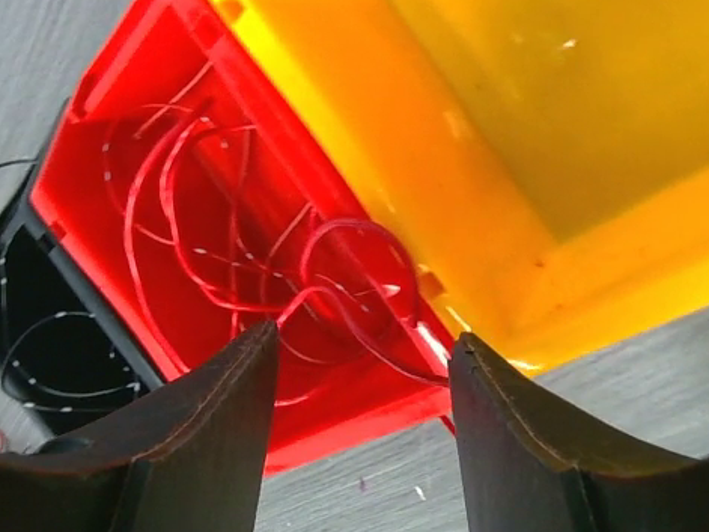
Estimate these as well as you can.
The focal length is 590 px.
(1) As seen in the photo, which lies farther from the camera: the surface at x=595, y=363 or the surface at x=420, y=219?
Solution: the surface at x=595, y=363
(2) From where this photo was taken, how far away is the surface at x=539, y=113 (centimeters)? Roughly is fine. Say it as you would aloud.
Solution: twenty centimetres
(3) Let me know the depth of the surface at x=157, y=149. Report lengths in centimeters. Roughly is fine. Say it as you would aloud.
Solution: twenty-three centimetres
(4) Estimate how far from the lens the surface at x=673, y=97 is. Report lengths in centimeters. Roughly is fine. Say it as you would aloud.
Solution: eighteen centimetres
(5) I want to know how far the surface at x=539, y=113 is from the surface at x=420, y=219. Report lengths in centimeters. Roughly is fine. Say it as you would aloud.
Solution: seven centimetres
(6) i need the depth for the surface at x=261, y=12
Report lengths in centimeters. Roughly is fine. Say it as you would aloud.
Solution: fifteen centimetres
(7) What distance separates the surface at x=303, y=11 from the camera (centimeters)? Roughly is fine. Say it as you would aloud.
Solution: sixteen centimetres
(8) What's the length of the vector from the surface at x=303, y=11 to the surface at x=157, y=149 (centimeters)? Roughly is fine. Say it as you would aloud.
Solution: ten centimetres
